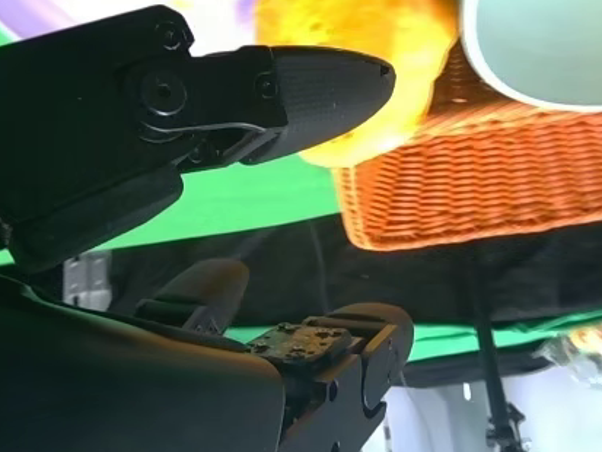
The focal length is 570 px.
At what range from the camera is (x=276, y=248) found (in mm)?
936

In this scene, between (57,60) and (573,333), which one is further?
(573,333)

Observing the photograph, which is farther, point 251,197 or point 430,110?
point 251,197

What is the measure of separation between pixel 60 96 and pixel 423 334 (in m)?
0.872

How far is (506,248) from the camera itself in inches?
35.62

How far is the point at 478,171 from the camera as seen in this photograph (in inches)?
17.39

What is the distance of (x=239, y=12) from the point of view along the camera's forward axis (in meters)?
0.298

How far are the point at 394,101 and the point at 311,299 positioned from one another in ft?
2.201

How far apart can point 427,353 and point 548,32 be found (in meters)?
0.829

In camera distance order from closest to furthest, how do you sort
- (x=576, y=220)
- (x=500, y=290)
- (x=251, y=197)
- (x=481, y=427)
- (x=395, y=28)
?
1. (x=395, y=28)
2. (x=576, y=220)
3. (x=251, y=197)
4. (x=500, y=290)
5. (x=481, y=427)

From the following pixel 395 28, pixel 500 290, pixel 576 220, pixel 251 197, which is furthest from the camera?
pixel 500 290

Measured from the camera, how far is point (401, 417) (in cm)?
173.0

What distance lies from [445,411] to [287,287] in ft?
2.875

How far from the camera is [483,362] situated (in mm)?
838

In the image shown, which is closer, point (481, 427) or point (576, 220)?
point (576, 220)

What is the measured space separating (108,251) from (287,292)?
12.28 inches

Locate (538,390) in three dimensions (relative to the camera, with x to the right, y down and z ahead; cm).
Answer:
(74.3, 51.5, 175.9)

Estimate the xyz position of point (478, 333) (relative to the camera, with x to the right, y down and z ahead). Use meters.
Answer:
(0.267, 0.162, 0.849)

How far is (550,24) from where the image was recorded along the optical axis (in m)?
0.267

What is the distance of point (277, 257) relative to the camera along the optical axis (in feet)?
3.056

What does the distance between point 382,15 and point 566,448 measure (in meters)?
1.832

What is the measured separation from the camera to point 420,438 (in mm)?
1691

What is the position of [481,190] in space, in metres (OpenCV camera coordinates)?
(0.140, -0.028, 0.441)
